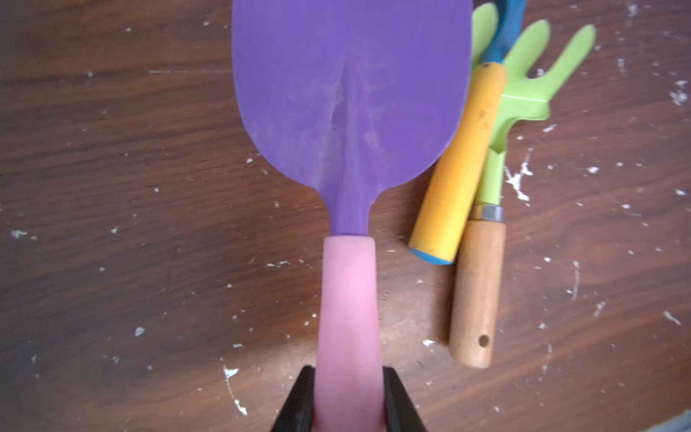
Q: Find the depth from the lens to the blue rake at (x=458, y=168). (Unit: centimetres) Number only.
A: 13.2
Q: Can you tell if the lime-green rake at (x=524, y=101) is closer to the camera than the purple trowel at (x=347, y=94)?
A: no
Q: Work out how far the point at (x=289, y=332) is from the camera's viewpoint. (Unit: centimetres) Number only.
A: 14.5
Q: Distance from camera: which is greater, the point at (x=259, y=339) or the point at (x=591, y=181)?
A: point at (x=591, y=181)
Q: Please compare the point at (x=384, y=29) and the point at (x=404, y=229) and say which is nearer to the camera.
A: point at (x=384, y=29)
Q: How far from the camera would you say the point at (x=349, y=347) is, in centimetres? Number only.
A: 7.2
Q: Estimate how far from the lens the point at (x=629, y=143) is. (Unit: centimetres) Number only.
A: 17.5
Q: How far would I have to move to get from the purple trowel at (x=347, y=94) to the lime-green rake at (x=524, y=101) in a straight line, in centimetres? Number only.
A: 12.4
